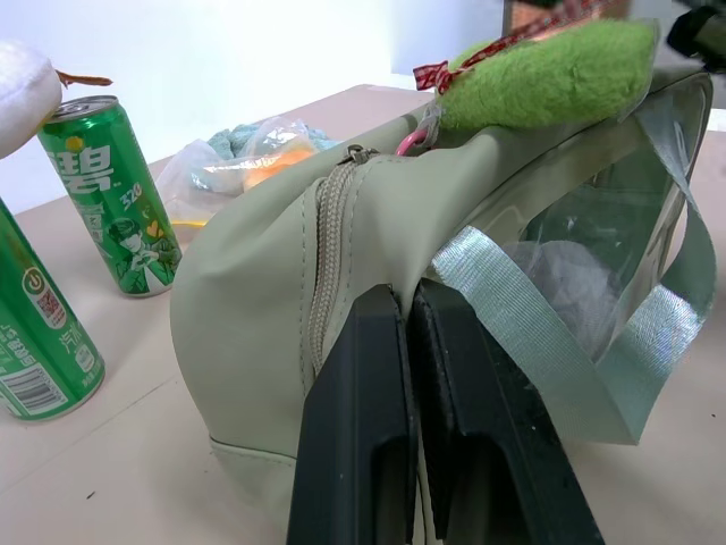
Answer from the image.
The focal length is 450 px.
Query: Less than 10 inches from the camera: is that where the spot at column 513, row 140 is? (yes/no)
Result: Yes.
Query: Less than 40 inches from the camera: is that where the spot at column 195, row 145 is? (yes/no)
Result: Yes.
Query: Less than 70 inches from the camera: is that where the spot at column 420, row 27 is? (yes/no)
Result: Yes.
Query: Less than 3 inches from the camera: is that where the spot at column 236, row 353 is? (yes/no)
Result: No.
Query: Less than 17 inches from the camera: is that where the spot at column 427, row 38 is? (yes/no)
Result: No.
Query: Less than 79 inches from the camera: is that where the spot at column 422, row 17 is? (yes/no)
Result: Yes.
